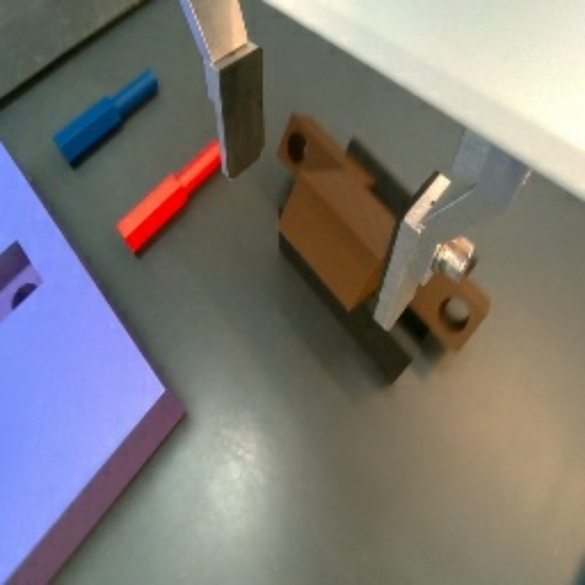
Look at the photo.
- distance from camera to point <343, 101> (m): 0.352
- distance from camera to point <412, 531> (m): 0.233
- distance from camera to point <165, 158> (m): 0.327
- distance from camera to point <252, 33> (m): 0.381
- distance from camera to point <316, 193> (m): 0.203
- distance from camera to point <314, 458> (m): 0.247
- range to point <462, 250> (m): 0.106
